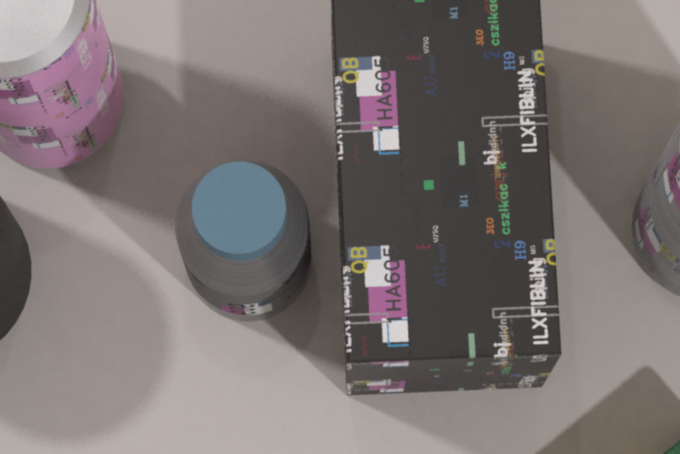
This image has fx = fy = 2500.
> Any idea how far the point at (421, 74) is from the box at (444, 196)? Round it.
I'd say 4cm.
> What depth would a depth sensor at the camera report for the box at (444, 196)? Round it.
The box at (444, 196) sits about 81cm away.
> Depth to the bottle at (244, 239), please. Round it.
Its depth is about 79cm.
> So how far away from us is the point at (421, 74) in this picture? Round it.
Estimated at 82cm.
> how far the bottle at (244, 239) from the point at (292, 85)
Round it.
Just about 12cm.
> Give the depth of the point at (292, 85) relative to the camera. Round it.
90cm or so.
